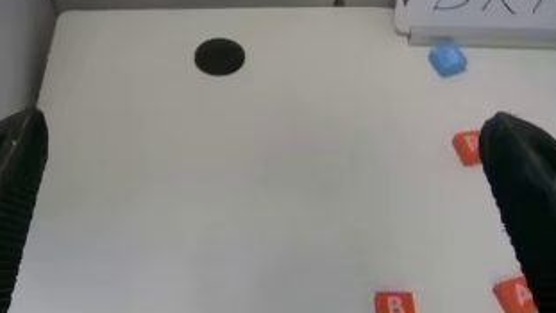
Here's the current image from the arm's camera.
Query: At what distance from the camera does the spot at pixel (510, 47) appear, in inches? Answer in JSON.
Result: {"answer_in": 27.1}
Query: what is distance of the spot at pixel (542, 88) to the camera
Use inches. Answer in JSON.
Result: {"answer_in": 26.0}
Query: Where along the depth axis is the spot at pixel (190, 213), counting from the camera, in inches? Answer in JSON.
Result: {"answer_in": 21.5}
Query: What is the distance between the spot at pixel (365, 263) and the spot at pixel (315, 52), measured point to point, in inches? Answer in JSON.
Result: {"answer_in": 10.2}
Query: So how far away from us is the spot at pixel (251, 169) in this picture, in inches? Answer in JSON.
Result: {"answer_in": 22.8}
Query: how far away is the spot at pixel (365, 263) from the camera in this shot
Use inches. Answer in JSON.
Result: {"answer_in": 20.9}
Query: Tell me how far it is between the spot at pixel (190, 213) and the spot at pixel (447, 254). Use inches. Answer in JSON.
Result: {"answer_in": 9.4}
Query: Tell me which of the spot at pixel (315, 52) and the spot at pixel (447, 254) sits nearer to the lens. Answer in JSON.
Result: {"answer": "spot at pixel (447, 254)"}
